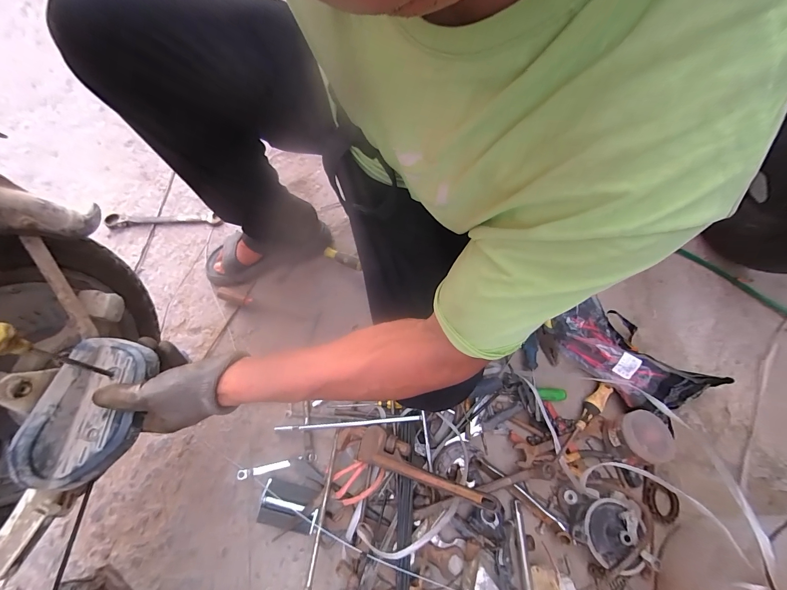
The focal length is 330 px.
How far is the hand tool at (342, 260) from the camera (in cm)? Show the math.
Opposite edges: (323, 252), (361, 265)
True span parallel to the image plane ≈ 9.2 cm
Span in pixels = √((361 − 323)² + (265 − 252)²) = 40 px
Depth = focal length × true span ÷ span in pixels = 330 × 9.2 ÷ 40 = 75.9 cm
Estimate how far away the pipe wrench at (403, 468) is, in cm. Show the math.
Opposite edges: (335, 494), (500, 507)
True span parallel to the image plane ≈ 28.0 cm
Span in pixels = √((500 − 335)² + (507 − 494)²) = 166 px
Depth = focal length × true span ÷ span in pixels = 330 × 28.0 ÷ 166 = 55.7 cm
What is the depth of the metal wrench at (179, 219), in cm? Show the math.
Opposite edges: (103, 221), (219, 217)
True span parallel to the image plane ≈ 29.4 cm
Span in pixels = √((219 − 103)² + (221 − 217)²) = 116 px
Depth = focal length × true span ÷ span in pixels = 330 × 29.4 ÷ 116 = 83.6 cm
